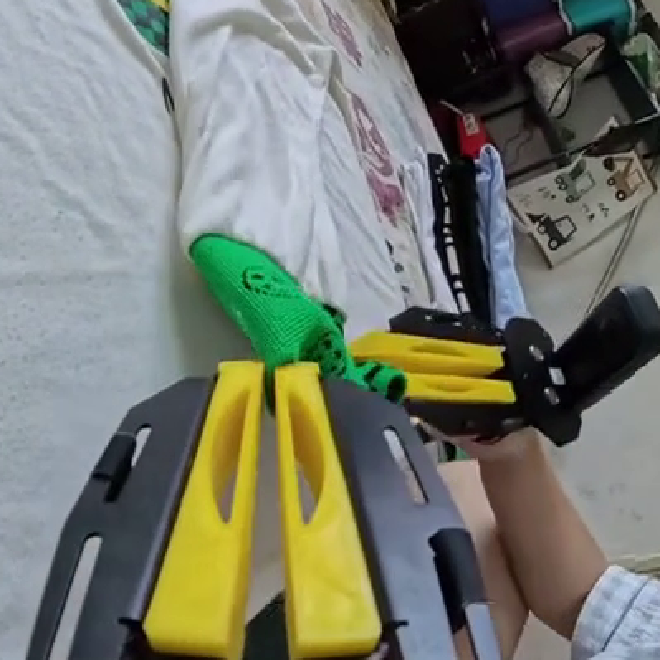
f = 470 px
nearer of the point at <640, 328> and the point at <647, 472> = point at <640, 328>
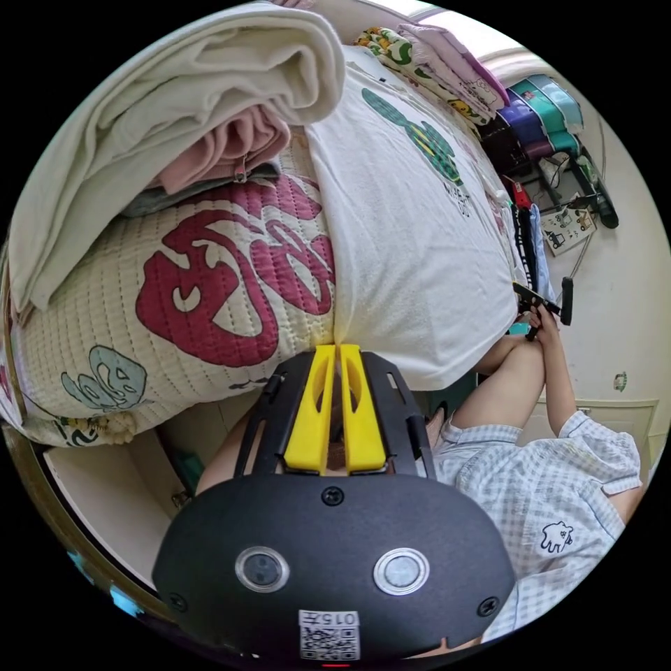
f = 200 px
nearer of the point at <491, 449> and the point at <164, 278> = point at <164, 278>
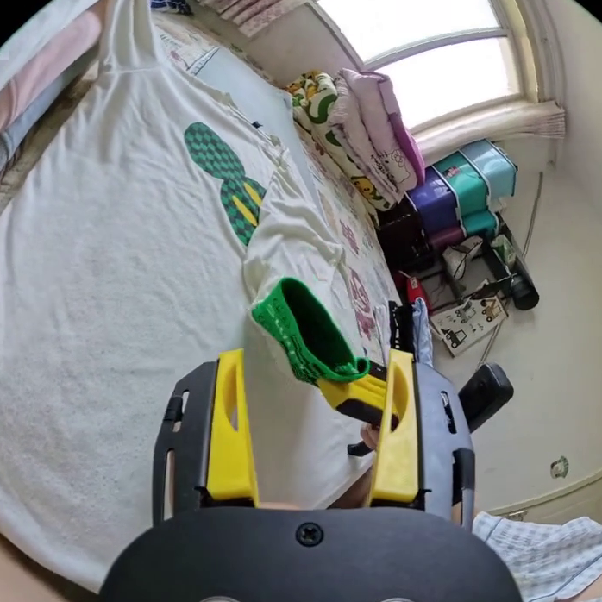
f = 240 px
nearer of the point at <147, 346> and the point at <474, 178> = point at <147, 346>
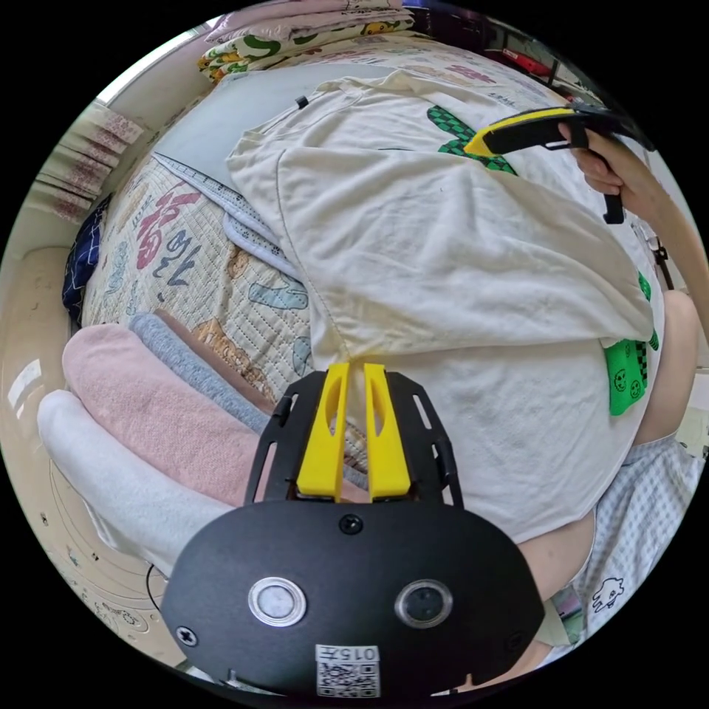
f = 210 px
nearer of the point at <433, 208> and the point at <240, 278> = point at <433, 208>
